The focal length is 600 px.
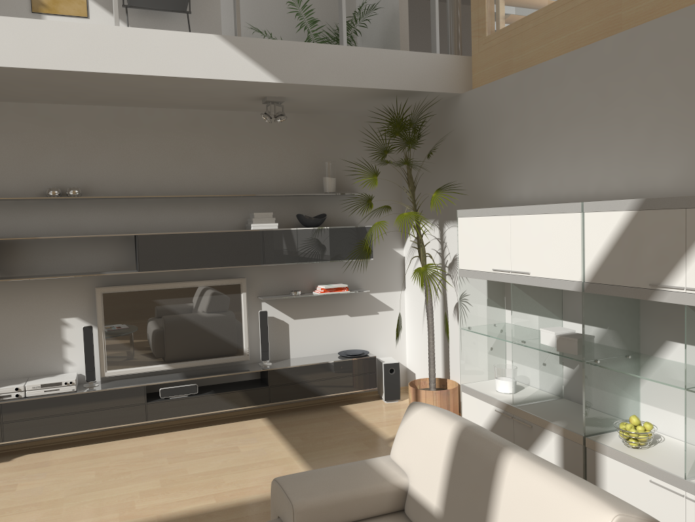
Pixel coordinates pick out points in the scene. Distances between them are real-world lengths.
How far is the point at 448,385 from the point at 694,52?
319 cm

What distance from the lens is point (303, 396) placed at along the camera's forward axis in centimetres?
531

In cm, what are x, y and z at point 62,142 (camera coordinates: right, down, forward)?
(-226, -94, 477)

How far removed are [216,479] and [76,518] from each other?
2.88 ft

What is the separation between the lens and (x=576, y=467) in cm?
331

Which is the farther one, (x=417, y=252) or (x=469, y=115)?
(x=417, y=252)

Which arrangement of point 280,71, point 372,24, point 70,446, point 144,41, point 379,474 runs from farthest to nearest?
1. point 372,24
2. point 70,446
3. point 280,71
4. point 144,41
5. point 379,474

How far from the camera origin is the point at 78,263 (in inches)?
191

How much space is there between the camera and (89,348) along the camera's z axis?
479 centimetres

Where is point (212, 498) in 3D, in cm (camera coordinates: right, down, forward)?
(-84, 148, 376)

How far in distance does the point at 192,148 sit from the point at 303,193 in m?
1.06

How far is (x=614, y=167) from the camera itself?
346 centimetres

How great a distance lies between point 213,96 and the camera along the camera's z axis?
184 inches

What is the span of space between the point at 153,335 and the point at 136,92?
1.95 m

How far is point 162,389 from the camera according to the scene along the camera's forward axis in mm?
4874

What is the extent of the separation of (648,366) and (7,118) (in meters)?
4.72

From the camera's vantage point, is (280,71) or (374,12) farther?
(374,12)

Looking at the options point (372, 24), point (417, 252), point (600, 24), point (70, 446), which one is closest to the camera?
point (600, 24)

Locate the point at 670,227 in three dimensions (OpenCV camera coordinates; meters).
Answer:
(1.44, -0.15, 2.68)

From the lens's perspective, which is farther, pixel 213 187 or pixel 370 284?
pixel 370 284

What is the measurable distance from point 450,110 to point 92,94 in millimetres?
2807

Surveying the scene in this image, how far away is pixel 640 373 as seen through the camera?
2.93 meters

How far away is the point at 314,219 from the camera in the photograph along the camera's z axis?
17.4ft
